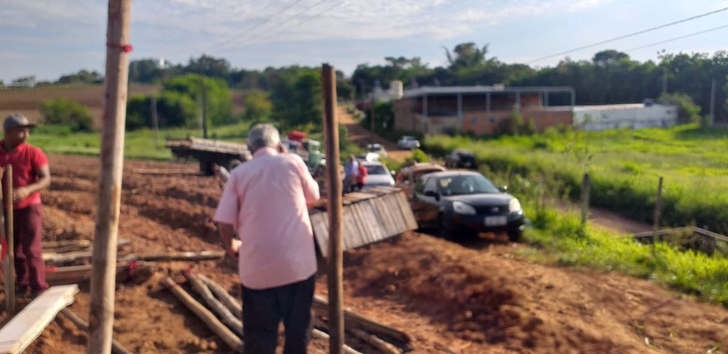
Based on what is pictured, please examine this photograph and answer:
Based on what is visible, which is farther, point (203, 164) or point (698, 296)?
point (203, 164)

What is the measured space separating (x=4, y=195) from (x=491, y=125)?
156 ft

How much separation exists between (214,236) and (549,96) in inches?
2160

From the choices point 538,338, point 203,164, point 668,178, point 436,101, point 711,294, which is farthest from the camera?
point 436,101

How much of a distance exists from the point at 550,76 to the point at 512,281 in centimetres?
5539

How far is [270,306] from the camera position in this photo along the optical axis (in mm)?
3943

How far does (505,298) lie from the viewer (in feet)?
22.7

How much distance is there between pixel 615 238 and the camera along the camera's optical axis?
11523 millimetres

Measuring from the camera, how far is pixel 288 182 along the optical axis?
12.8ft

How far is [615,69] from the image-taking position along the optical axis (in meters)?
51.1

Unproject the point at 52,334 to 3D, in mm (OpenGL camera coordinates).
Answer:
(-2318, -1169, -4887)

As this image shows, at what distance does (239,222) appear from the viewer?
3.93 meters

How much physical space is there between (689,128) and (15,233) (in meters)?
35.5

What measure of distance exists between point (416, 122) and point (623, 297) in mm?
47784

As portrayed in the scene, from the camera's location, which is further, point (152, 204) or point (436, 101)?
point (436, 101)

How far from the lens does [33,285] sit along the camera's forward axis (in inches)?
211

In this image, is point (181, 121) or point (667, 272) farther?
point (181, 121)

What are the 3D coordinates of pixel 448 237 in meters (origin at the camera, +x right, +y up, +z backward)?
(1.54, -1.09, -11.91)

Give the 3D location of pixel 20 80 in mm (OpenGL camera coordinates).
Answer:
(-2551, 717, -4879)

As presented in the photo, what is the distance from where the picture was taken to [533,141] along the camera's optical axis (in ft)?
139

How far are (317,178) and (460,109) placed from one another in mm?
30947

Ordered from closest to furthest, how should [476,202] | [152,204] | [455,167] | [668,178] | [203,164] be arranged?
[476,202] < [152,204] < [668,178] < [203,164] < [455,167]

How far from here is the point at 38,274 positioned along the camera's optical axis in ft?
17.6
